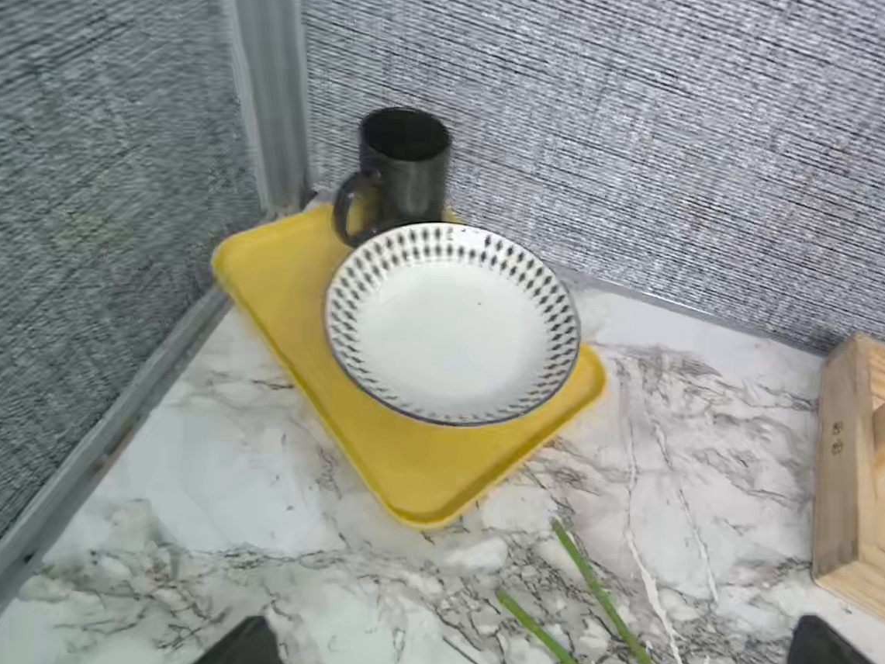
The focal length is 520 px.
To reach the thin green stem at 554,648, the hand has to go right.
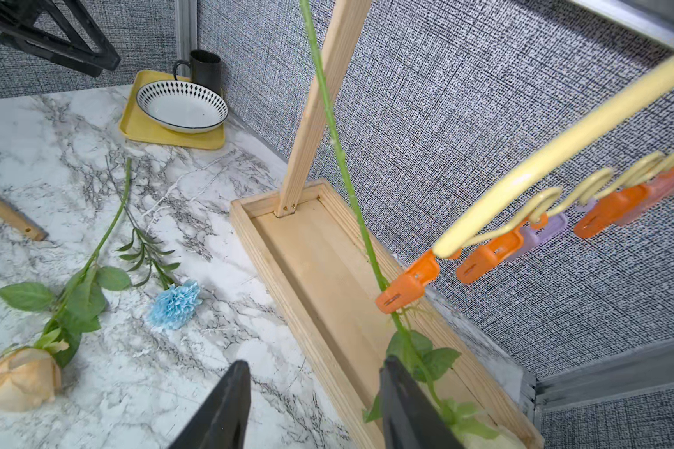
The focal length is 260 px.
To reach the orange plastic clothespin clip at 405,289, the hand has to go right.
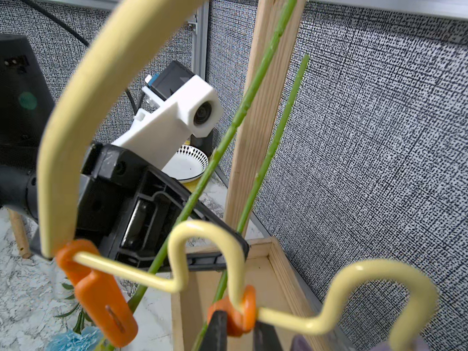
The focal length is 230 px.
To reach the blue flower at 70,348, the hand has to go left.
